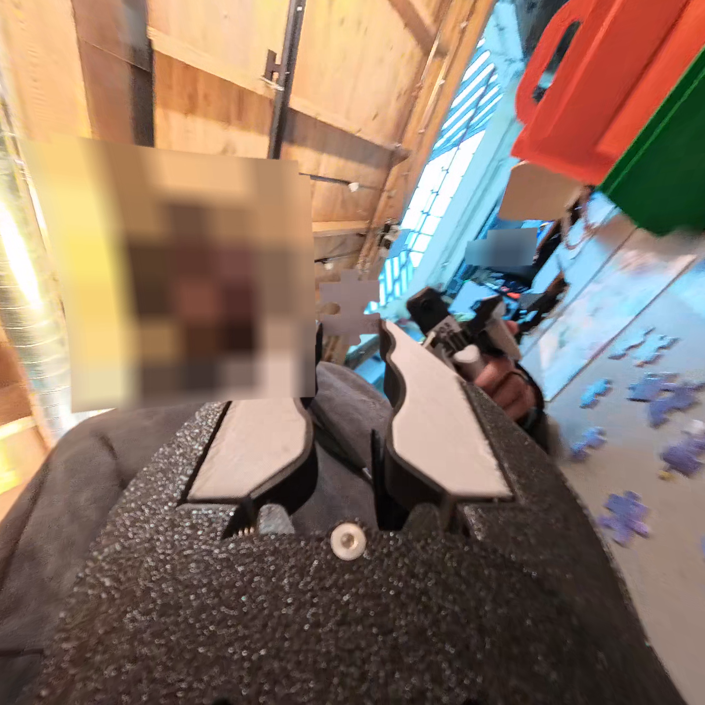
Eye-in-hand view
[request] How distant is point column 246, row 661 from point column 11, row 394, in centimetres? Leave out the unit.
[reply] 329.0
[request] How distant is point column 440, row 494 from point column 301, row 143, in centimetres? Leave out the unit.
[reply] 409.9
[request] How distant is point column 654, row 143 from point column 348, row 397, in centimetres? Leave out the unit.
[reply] 43.6
